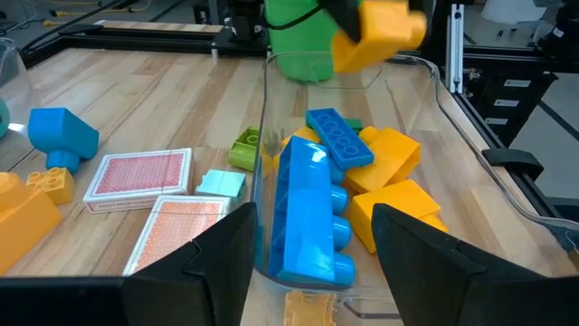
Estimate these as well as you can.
Is the small green brick located at x=244, y=149 further left than the gripper is?
1) Yes
2) No
1
Is the long blue brick located at x=312, y=208 less than 200 millimeters from the gripper's fingertips?
1) Yes
2) No
1
Determine the axial distance between the fingertips and the small green brick located at x=244, y=149.
1) 209 millimeters
2) 115 millimeters
3) 382 millimeters
1
